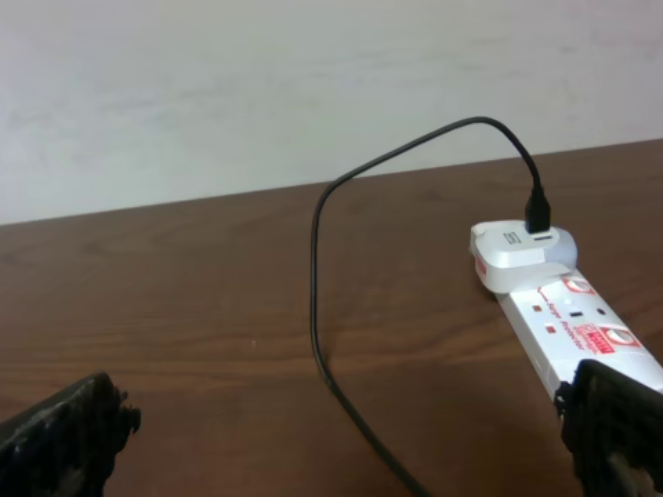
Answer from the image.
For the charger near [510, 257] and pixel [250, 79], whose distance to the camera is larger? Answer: Pixel [250, 79], it's more distant.
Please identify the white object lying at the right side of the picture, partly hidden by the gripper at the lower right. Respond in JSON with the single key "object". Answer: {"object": "power strip"}
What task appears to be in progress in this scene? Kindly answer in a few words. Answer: Plugging in or unplugging a USB charger cable
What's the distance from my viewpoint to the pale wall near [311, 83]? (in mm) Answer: 554 millimeters from the camera.
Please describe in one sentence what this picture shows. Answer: A black cable is plugged into a white charger attached to a white power strip on a dark brown wooden surface, with a pale wall behind and black gripper fingers at the lower left and right edges.
